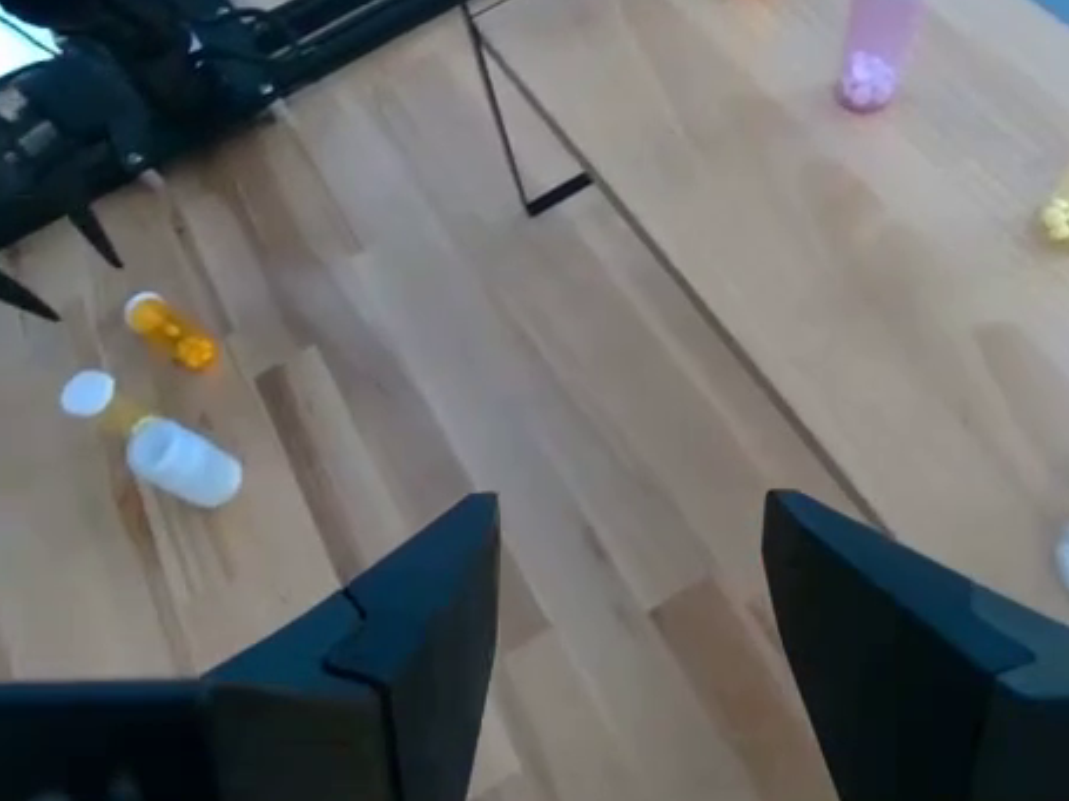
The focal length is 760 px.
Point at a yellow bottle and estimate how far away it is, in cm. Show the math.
Position in the image: (151, 318)
Edges: (129, 300), (210, 360)
Size in pixels = √((210 - 129)² + (360 - 300)²) = 101 px
Real size ≈ 6.4 cm
Distance from the camera = focal length × real size / size in pixels = 760 × 6.4 / 101 = 48.2 cm
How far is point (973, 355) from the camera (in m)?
0.259
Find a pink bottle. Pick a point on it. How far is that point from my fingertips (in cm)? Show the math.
Where the fingertips would meet: pixel (645, 519), depth ≈ 10.9 cm
Pink bottle: pixel (868, 45), depth ≈ 28.7 cm
Forward = object depth - fingertip depth = 28.7 - 10.9 = 17.8 cm
Right of the fingertips ≈ 10.2 cm
Down from the fingertips ≈ -14.9 cm
Straight-line distance = √(forward² + right² + down²) = √(17.8² + 10.2² + (-14.9)²) = 25.4 cm
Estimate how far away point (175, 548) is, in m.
0.436
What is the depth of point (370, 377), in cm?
46.6
